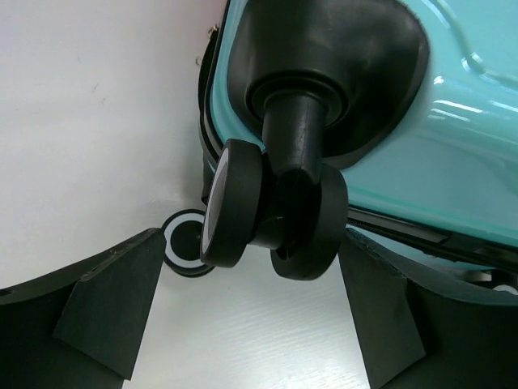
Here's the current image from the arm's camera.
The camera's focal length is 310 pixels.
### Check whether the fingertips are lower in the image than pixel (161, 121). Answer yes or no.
Yes.

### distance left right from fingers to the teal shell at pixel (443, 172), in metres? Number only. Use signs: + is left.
-0.107

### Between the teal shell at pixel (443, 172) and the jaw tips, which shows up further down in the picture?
The jaw tips.

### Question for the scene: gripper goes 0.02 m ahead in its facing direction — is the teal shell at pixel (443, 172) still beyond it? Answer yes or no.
Yes.

